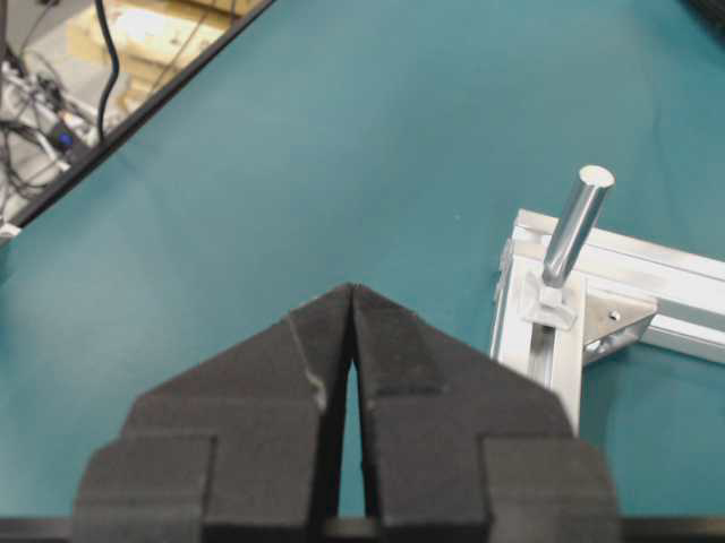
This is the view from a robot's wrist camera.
Check: the surface at (372,70) nearer than 0.8 meters to camera?
Answer: yes
Check: the surface at (196,480) nearer than 0.034 meters to camera?
Answer: no
Check: the surface at (419,419) nearer than 0.1 meters to camera?
Answer: yes
Check: the surface at (656,190) nearer than 0.2 meters to camera?
Answer: no
Check: the surface at (146,309) nearer than 0.5 meters to camera?
Answer: yes
Check: the surface at (532,507) nearer than 0.04 meters to camera?
Answer: no
Distance from camera to the surface at (130,324): does it exceed 0.1 meters?
Answer: yes
